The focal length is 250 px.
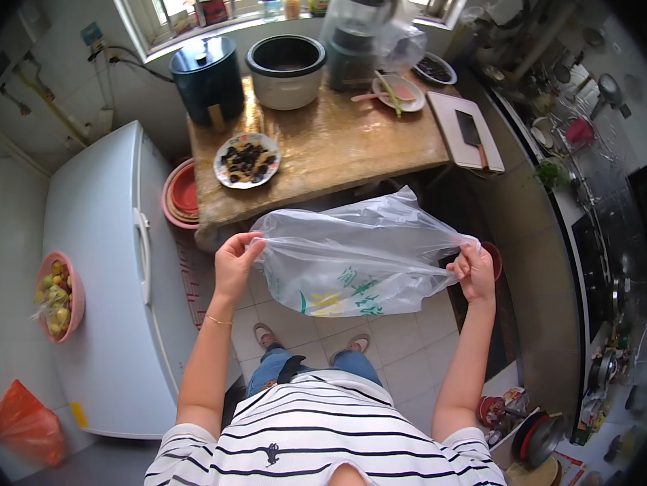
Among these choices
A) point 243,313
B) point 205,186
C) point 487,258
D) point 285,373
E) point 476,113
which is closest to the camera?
point 487,258

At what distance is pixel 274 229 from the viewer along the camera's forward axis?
45.5 centimetres

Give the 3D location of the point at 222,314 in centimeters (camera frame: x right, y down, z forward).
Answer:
(-16.7, 11.8, 37.8)

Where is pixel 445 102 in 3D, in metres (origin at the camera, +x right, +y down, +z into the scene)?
(0.540, -0.621, 0.874)

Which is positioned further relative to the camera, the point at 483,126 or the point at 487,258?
the point at 483,126

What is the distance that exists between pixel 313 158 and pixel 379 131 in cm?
28.0

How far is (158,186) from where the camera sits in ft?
2.916

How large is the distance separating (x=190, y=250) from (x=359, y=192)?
31.71 inches

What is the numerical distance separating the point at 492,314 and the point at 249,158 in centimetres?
73.1

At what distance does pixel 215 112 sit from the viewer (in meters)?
0.635

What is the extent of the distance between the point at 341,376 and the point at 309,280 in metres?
0.207

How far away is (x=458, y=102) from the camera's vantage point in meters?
0.885

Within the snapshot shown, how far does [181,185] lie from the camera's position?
92.5cm

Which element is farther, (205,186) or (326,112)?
(326,112)

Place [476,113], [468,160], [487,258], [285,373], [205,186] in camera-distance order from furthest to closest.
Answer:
[476,113] → [468,160] → [205,186] → [285,373] → [487,258]

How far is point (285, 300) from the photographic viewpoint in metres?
0.434

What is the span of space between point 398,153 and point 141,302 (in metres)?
0.945

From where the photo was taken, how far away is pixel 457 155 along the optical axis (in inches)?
31.36

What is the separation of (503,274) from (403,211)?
5.276ft

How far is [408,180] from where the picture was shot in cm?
134.6

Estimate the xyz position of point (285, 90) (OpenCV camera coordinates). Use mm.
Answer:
(-110, -457, 638)

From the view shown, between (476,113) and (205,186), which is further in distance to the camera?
(476,113)

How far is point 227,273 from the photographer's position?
0.394m
